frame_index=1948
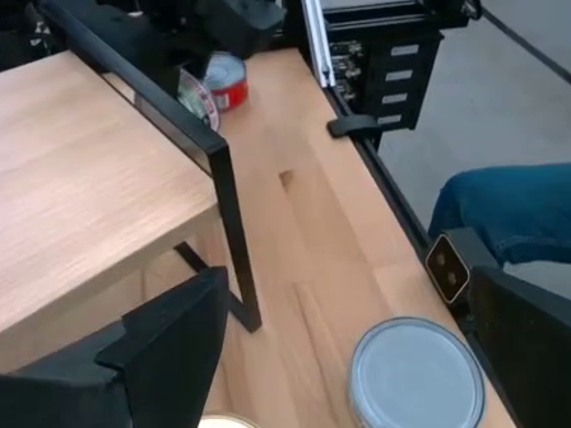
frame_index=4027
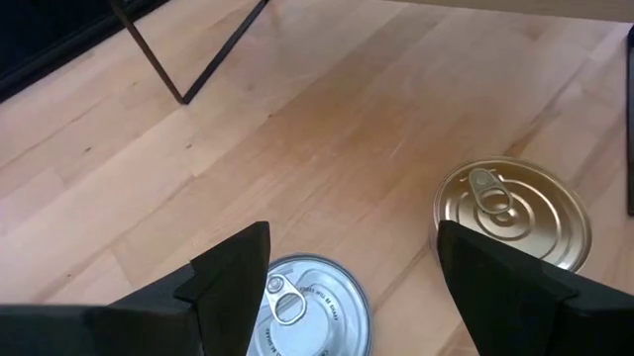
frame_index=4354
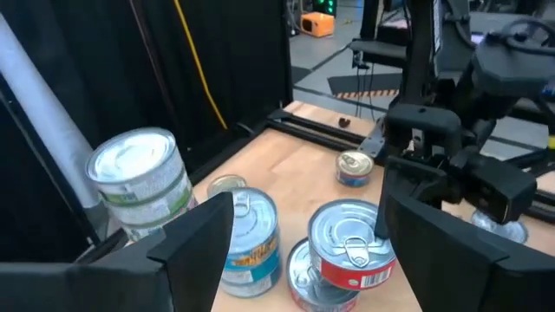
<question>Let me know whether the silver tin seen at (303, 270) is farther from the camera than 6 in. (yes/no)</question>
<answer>Yes</answer>
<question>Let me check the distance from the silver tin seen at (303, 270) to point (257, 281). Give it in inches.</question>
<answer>2.0 in</answer>
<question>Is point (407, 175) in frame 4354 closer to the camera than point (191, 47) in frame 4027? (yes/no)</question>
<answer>Yes</answer>
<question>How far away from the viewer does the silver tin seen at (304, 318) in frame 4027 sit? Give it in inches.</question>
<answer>8.5 in</answer>
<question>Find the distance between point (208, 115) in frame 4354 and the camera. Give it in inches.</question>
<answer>81.0 in</answer>
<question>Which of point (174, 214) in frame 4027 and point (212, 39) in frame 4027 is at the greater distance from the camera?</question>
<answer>Point (212, 39) in frame 4027</answer>
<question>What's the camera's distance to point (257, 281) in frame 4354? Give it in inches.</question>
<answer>11.6 in</answer>
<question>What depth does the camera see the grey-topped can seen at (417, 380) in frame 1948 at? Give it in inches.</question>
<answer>10.2 in</answer>
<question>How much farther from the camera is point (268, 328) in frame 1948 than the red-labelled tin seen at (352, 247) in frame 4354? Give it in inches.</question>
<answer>2.4 in</answer>
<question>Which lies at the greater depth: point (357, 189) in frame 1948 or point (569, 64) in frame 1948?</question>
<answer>Point (569, 64) in frame 1948</answer>
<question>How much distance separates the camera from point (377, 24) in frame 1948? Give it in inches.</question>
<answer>23.8 in</answer>
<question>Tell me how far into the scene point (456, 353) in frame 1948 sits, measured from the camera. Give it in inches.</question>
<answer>10.6 in</answer>
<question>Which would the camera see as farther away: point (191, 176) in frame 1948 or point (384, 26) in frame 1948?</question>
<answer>Point (384, 26) in frame 1948</answer>
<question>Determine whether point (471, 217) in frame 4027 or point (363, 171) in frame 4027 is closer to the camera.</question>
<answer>Point (471, 217) in frame 4027</answer>
